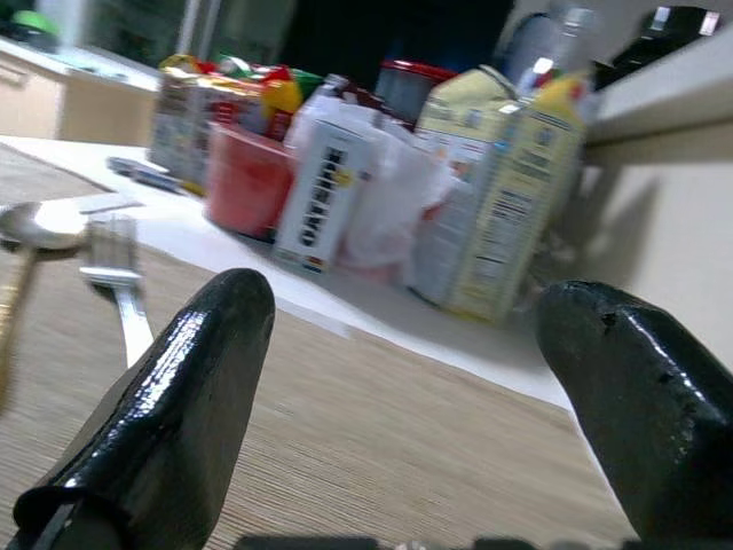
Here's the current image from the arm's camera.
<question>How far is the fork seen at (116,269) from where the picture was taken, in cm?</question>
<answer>25.6</answer>
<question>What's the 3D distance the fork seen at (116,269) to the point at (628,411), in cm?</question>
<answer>25.8</answer>
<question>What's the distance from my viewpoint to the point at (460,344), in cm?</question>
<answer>34.3</answer>
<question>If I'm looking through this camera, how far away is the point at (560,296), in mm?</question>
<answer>94</answer>
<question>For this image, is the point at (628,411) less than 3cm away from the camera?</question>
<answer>No.</answer>
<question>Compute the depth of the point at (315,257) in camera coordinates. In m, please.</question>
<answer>0.381</answer>
